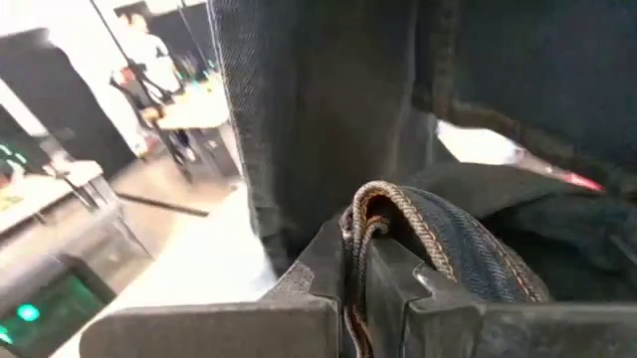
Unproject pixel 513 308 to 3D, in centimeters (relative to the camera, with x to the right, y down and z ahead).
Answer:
(2.1, 1.4, 3.5)

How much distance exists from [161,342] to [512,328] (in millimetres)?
39

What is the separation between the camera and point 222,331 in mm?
36

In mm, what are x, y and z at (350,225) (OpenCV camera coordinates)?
(9, 13, 101)

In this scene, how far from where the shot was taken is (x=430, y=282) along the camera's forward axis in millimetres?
65

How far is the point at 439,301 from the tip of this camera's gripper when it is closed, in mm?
53

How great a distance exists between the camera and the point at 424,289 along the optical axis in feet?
0.204

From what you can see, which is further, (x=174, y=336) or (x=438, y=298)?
(x=438, y=298)

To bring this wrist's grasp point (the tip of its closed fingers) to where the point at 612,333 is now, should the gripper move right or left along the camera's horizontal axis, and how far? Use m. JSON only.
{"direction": "right", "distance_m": 0.022}

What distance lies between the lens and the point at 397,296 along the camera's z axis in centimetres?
6.1

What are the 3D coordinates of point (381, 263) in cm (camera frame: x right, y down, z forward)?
(1.4, 1.9, 7.4)

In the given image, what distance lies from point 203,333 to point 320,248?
50 mm

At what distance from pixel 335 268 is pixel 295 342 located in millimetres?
36

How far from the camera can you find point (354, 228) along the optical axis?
3.74 inches

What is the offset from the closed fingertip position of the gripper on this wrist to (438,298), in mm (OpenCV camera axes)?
(11, 2, -51)

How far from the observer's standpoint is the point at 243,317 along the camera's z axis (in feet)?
0.116

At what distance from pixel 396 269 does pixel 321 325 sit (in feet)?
0.128

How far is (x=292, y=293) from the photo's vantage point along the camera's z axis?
0.061 m

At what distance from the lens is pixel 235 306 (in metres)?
0.036

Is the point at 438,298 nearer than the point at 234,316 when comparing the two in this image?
No

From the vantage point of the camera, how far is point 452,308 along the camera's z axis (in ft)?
0.133

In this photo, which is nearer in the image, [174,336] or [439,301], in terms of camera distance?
[174,336]
